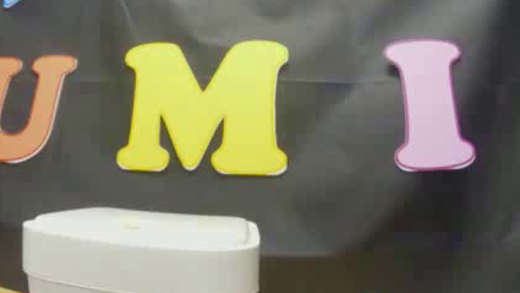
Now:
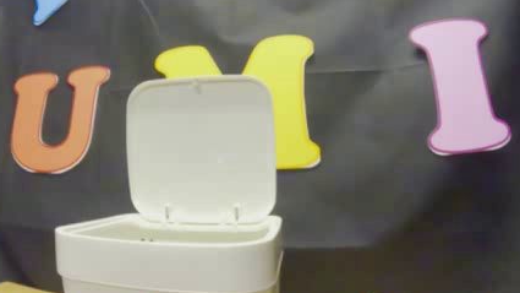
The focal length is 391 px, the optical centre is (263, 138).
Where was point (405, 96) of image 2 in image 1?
[375, 111]
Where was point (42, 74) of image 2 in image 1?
[6, 58]
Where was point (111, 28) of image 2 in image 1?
[83, 18]
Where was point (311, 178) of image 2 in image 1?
[276, 186]
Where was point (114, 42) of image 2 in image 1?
[84, 32]
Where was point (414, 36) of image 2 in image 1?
[388, 52]
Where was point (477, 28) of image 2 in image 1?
[451, 50]
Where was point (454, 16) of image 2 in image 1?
[429, 36]
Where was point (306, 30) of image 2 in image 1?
[282, 37]
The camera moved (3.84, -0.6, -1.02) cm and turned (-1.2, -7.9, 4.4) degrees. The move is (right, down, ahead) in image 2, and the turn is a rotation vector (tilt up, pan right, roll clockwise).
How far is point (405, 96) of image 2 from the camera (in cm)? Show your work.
In image 1: (375, 111)
Lens distortion: too large to triangulate
Depth: about 71.3 cm
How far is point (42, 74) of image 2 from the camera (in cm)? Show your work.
In image 1: (6, 58)
Lens distortion: too large to triangulate
Depth: about 93.1 cm
